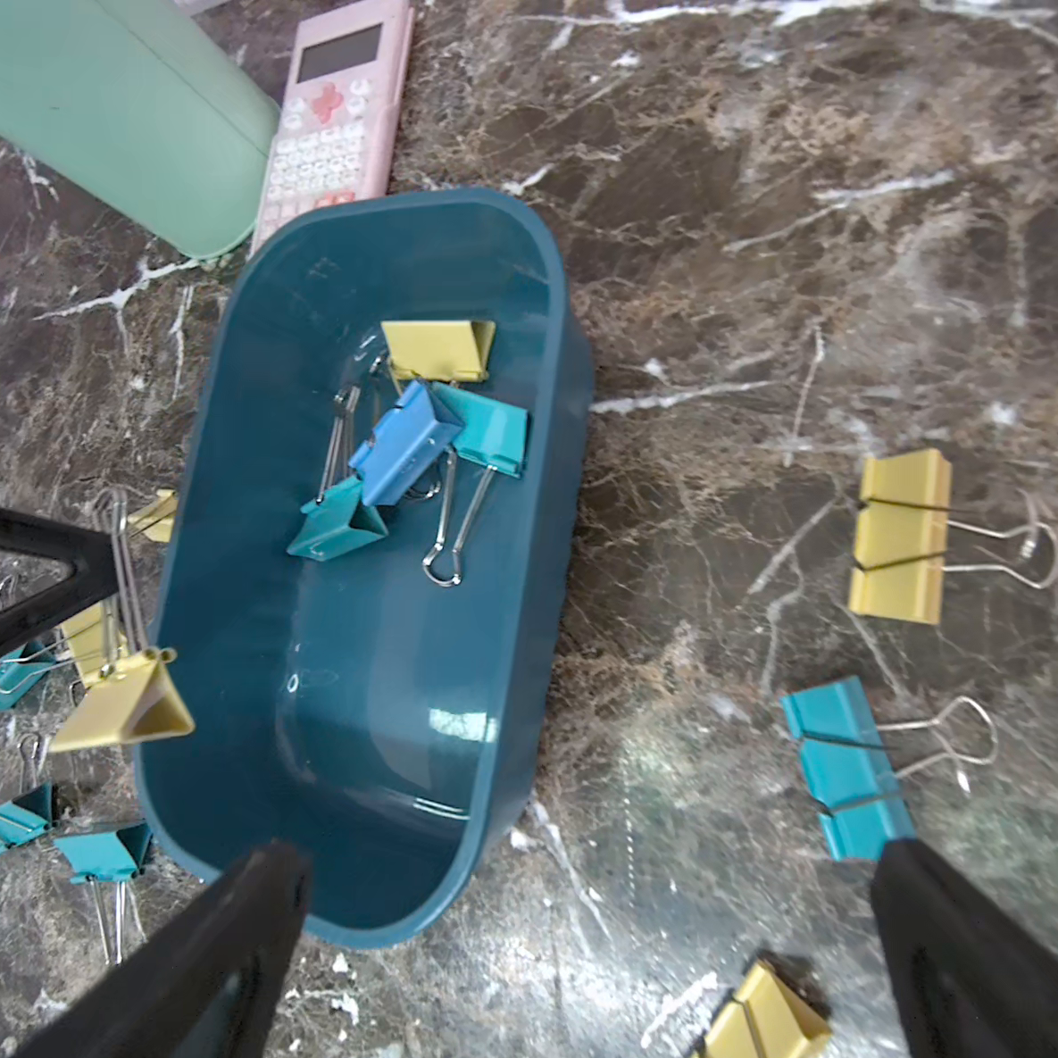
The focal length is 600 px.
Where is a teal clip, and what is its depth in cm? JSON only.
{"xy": [845, 769], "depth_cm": 19.2}
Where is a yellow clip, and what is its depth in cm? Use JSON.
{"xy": [128, 715], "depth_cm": 17.2}
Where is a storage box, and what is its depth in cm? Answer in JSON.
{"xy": [378, 212], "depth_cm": 23.5}
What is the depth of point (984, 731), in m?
0.192
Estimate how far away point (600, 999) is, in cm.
22.4
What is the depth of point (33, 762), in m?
0.367
